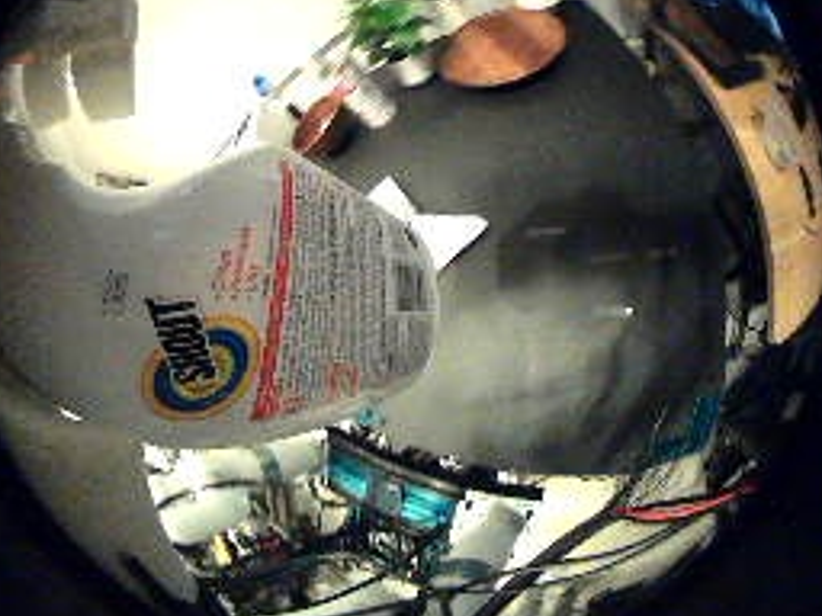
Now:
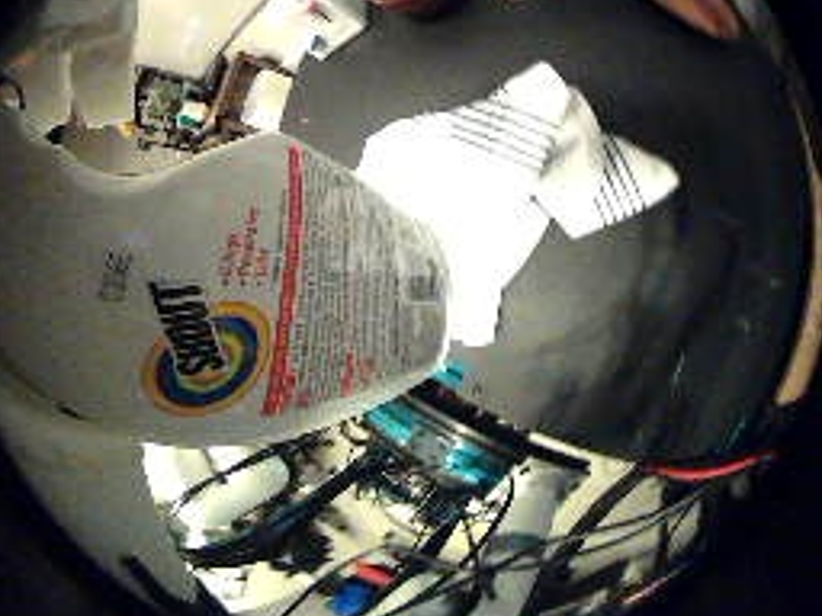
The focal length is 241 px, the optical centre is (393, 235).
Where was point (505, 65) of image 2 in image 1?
[373, 184]
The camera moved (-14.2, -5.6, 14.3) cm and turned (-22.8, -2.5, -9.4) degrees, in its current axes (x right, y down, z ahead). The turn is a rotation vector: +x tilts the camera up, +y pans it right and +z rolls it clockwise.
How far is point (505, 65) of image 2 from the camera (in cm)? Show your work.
Match in image 1: (373, 184)
Lens distortion: too large to triangulate
Depth ≈ 26.9 cm
